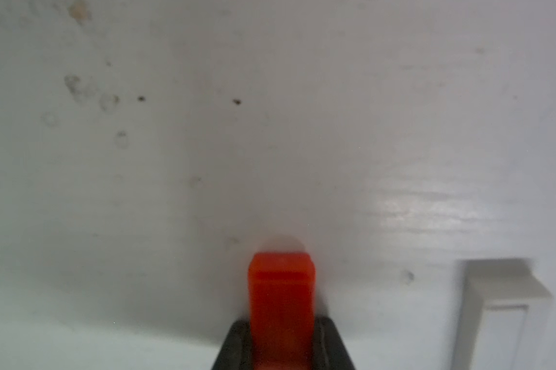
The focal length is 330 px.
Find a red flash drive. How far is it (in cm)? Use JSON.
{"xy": [279, 271], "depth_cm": 7.5}
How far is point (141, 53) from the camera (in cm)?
6.3
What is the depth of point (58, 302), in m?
0.087
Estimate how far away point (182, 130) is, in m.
0.068
